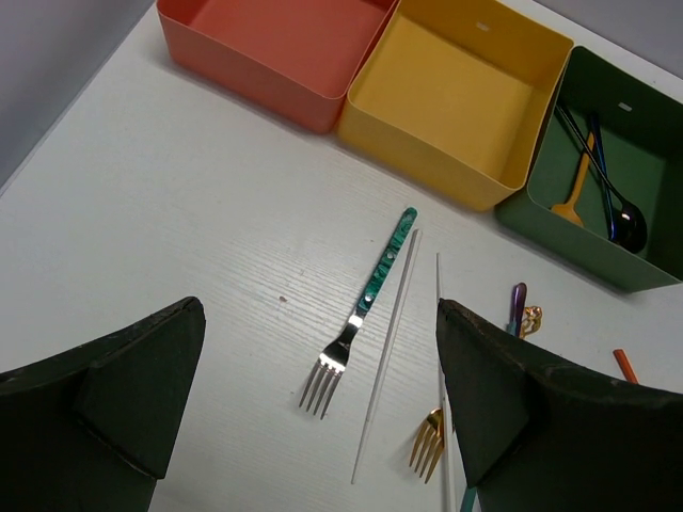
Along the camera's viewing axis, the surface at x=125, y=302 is 34.5cm out.
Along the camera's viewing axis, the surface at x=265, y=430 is 33.8cm out.
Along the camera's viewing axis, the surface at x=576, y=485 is 6.5cm out.
